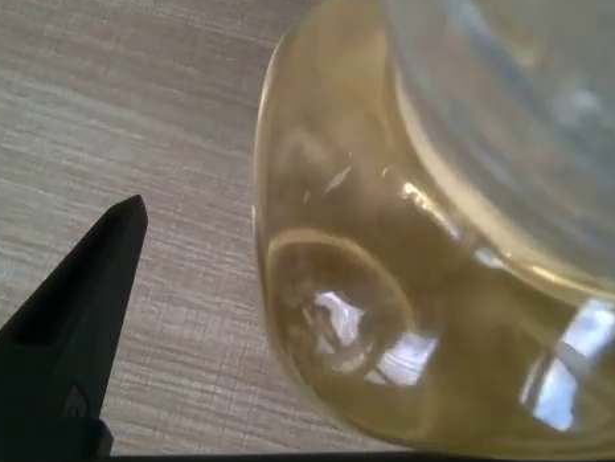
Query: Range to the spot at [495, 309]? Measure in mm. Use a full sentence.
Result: The camera is separated from the spot at [495, 309] by 212 millimeters.
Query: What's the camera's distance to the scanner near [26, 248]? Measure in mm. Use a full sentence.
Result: I can't find the scanner in this picture.
